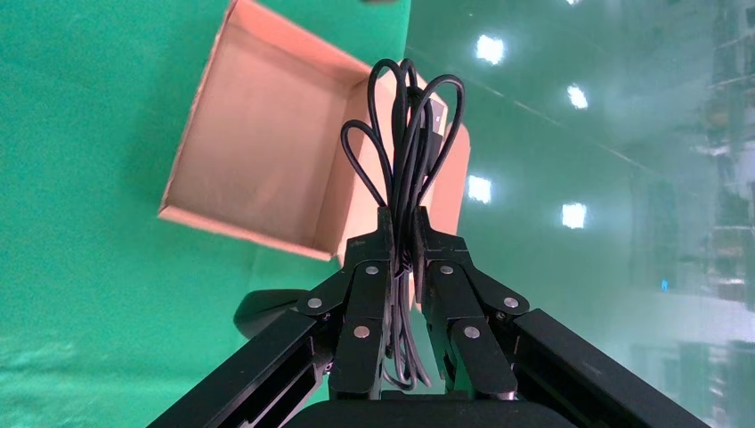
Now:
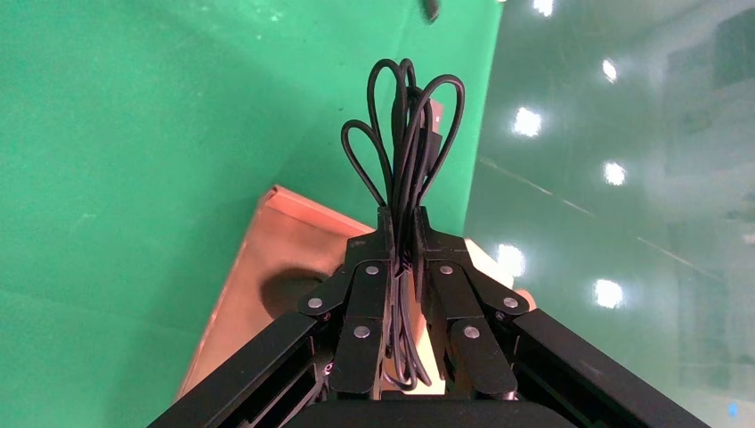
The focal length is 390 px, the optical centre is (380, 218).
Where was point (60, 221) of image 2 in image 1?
[69, 25]
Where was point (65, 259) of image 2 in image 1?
[78, 55]
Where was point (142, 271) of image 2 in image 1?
[142, 72]
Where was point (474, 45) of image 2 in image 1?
out of view
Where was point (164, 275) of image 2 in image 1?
[159, 77]
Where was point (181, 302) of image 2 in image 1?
[176, 100]
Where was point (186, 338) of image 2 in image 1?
[184, 127]
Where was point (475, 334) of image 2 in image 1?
on the gripper
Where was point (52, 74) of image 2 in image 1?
out of view
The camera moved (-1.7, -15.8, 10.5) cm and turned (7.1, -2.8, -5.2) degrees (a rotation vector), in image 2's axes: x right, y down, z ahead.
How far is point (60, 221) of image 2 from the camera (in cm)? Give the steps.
In image 1: (69, 25)
Lens distortion: small
Corrected for the turn = (69, 25) rotated by (-7.1, 2.8, 5.2) degrees = (129, 64)
Disparity in y = 64 - 221 = -157 px
Pixels from centre = 64 - 218 = -154 px
Depth = (focal length * move down - pixels from centre * move ahead) / disparity = (390 * (-15.8) - (-154) * 10.5) / (-157) = (-6162 - (-1617)) / (-157) = -4545 / (-157) = 28.9 cm
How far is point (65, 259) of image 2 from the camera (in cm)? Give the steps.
In image 1: (78, 55)
Lens distortion: small
Corrected for the turn = (78, 55) rotated by (-7.1, 2.8, 5.2) degrees = (132, 90)
Disparity in y = 90 - 259 = -169 px
Pixels from centre = 90 - 218 = -128 px
Depth = (focal length * move down - pixels from centre * move ahead) / disparity = (390 * (-15.8) - (-128) * 10.5) / (-169) = (-6162 - (-1344)) / (-169) = -4818 / (-169) = 28.5 cm
